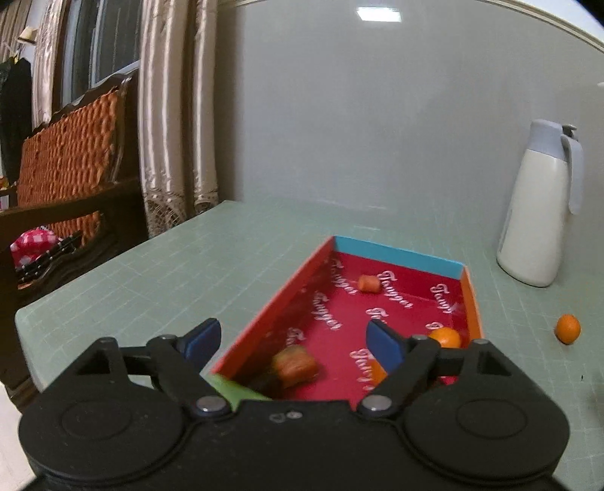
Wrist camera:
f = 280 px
Camera distance of the spot at pixel (x=455, y=104)? (Unit: inches)
Answer: 16 inches
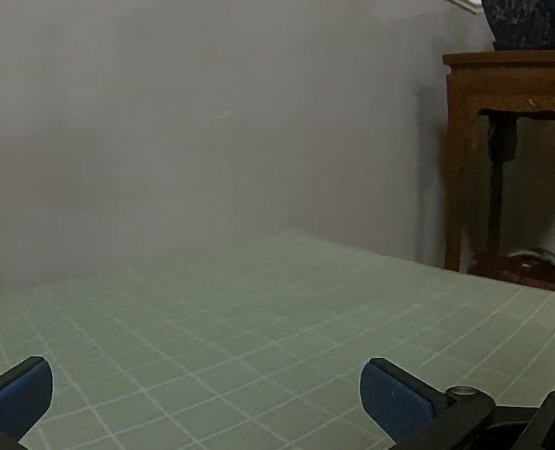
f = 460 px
Camera distance of the spot at pixel (x=76, y=426)? (Unit: inches)
Answer: 9 inches
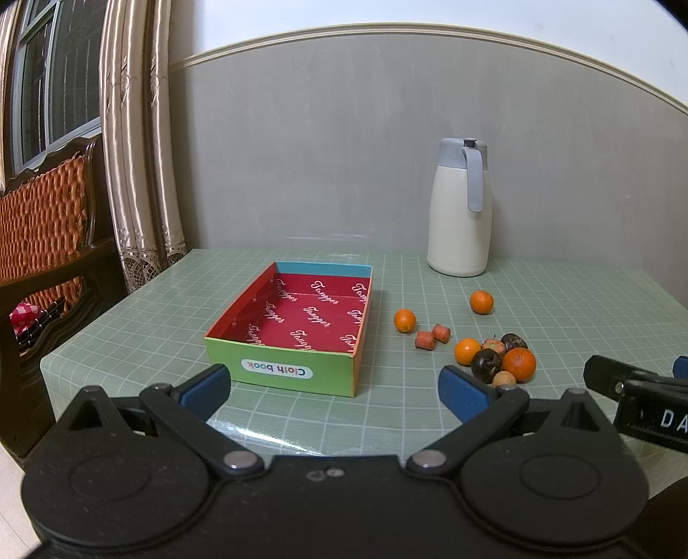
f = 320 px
Camera distance of the spot at pixel (x=360, y=450)? (Unit: inches)
Answer: 10 inches
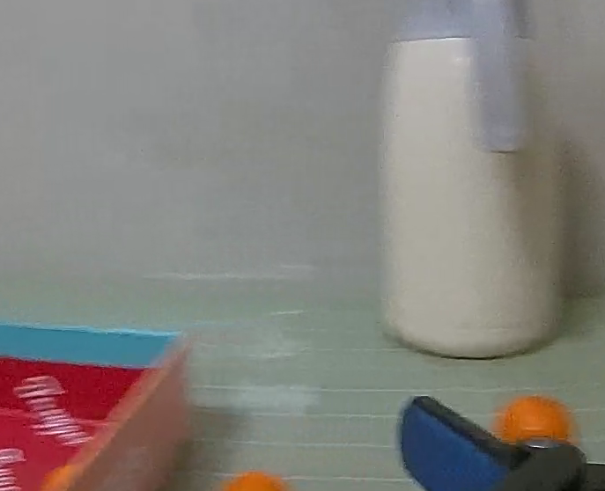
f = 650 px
Camera distance of the spot at pixel (x=505, y=63)? (Unit: inches)
Answer: 14 inches
